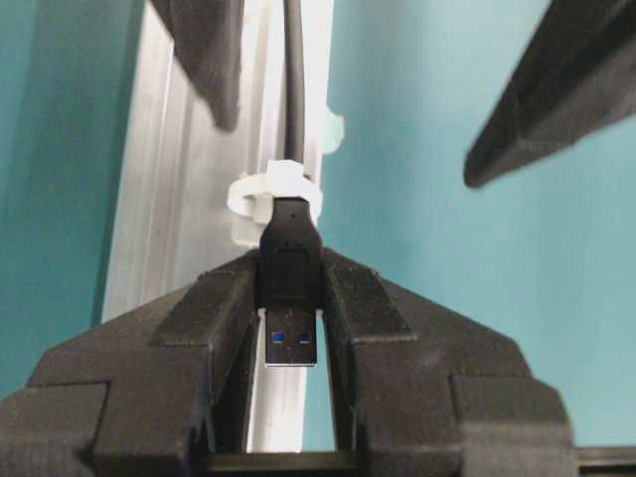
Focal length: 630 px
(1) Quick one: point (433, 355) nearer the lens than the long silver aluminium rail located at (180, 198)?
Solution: Yes
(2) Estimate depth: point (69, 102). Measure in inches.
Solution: 8.4 inches
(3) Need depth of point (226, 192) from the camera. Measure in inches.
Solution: 7.4 inches
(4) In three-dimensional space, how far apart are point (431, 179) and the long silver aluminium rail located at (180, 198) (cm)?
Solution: 8.8 centimeters
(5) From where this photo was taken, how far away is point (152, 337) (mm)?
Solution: 87 millimeters
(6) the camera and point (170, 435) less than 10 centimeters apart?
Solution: Yes
